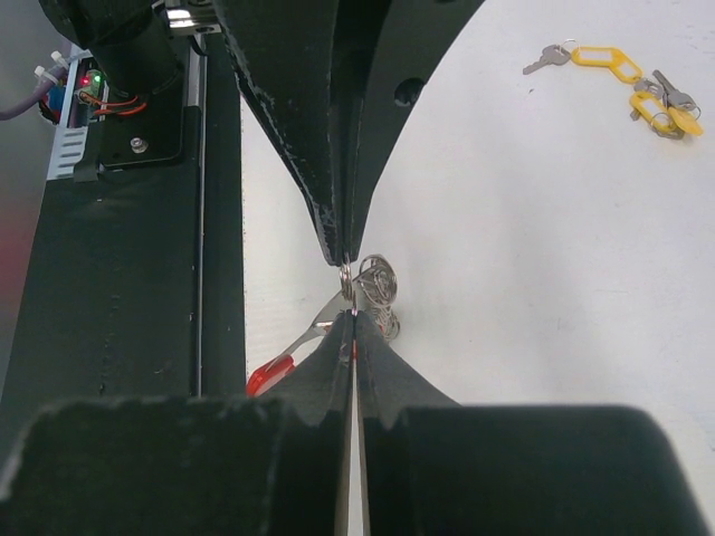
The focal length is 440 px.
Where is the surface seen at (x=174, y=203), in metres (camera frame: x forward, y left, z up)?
(0.356, 0.150, 0.057)

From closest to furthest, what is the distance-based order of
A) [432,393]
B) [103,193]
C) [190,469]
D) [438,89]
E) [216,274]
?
[190,469], [432,393], [216,274], [103,193], [438,89]

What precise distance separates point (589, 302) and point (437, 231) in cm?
12.3

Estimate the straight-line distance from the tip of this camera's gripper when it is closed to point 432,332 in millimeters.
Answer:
174

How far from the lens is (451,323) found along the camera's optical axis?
31.5cm

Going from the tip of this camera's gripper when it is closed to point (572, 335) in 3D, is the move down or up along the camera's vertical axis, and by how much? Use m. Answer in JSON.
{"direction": "down", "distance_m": 0.027}

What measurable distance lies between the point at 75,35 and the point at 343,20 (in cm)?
32.7

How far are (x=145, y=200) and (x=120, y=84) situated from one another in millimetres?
113

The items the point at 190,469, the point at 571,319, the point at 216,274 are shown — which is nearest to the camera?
the point at 190,469

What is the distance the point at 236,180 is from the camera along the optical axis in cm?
37.2

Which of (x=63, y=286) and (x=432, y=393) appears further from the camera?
(x=63, y=286)

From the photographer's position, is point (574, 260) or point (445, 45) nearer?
point (445, 45)

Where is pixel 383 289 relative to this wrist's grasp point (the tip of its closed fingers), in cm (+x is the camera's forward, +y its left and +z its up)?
(3.4, -1.2, 1.1)

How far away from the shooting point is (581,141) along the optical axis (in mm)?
378

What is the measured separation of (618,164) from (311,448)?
1.346 ft

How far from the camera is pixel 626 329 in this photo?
1.019ft

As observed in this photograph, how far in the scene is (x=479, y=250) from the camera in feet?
1.108

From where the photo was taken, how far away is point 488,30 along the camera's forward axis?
436 millimetres

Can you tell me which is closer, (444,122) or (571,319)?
(571,319)

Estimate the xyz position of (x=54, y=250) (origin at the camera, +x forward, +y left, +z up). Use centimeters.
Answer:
(33.9, 23.9, 1.8)

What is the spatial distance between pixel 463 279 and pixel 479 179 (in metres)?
0.094

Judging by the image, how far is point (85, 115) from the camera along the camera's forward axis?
403 mm

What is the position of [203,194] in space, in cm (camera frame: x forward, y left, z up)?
(36.7, 13.1, 6.7)

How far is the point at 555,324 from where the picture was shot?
12.33 inches

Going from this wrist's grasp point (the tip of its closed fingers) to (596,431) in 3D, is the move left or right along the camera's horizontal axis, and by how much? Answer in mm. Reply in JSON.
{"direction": "right", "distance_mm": 19}

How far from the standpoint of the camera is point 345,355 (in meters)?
0.105

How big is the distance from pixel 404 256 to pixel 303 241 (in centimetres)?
8.1
